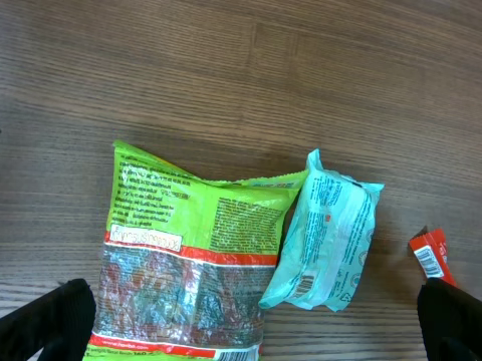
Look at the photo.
the green snack bag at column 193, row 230 lateral side relative to the gripper - Left.
the red stick pack lateral displacement from the gripper axis - Right 16.6 centimeters.
jaw tips to the teal packet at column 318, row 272 forward along the gripper's axis - 12.2 centimeters.
jaw tips to the green snack bag forward along the gripper's axis - 12.0 centimeters.
